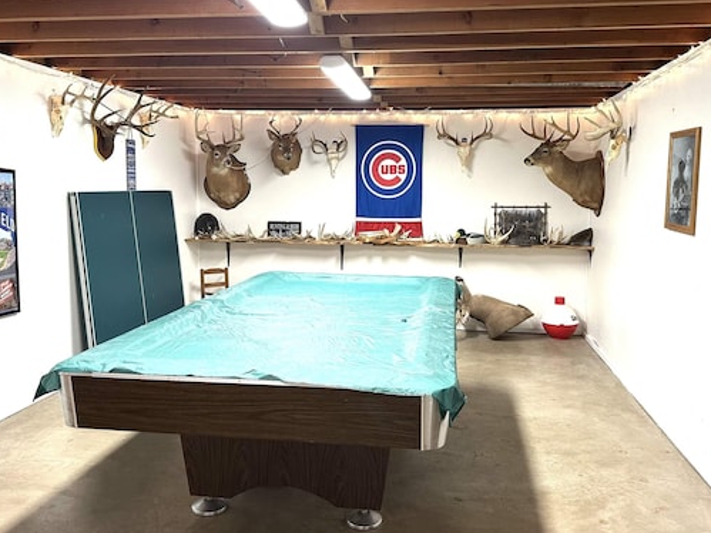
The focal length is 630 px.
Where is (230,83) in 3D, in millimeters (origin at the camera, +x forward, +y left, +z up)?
(5632, 1118, 1635)

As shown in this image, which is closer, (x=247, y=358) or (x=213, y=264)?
(x=247, y=358)

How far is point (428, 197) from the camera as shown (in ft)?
24.7

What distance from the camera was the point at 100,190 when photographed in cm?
583

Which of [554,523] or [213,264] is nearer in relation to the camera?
[554,523]

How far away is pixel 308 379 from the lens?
8.14ft

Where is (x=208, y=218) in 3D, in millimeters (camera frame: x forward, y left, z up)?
(7760, 1788, 585)

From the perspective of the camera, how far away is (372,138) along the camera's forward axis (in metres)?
7.51

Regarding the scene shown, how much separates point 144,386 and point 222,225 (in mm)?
5490

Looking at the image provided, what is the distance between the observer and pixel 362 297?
183 inches

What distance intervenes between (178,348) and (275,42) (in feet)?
6.97

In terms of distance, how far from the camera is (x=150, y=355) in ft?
9.79

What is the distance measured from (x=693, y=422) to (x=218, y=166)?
5.67 metres

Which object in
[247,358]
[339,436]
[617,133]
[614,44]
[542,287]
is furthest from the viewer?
[542,287]

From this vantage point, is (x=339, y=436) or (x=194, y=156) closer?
(x=339, y=436)

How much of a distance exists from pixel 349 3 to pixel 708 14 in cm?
193

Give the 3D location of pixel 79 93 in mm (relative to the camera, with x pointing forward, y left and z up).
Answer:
(5463, 2376, 1491)

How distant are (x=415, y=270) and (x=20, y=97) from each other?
4.46 meters

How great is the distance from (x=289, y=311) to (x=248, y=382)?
5.21 ft

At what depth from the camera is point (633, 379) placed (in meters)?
5.32

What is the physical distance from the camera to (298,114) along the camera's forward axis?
7586 mm

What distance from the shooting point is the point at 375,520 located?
3269 mm

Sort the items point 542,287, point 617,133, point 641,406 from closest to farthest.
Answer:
point 641,406 < point 617,133 < point 542,287
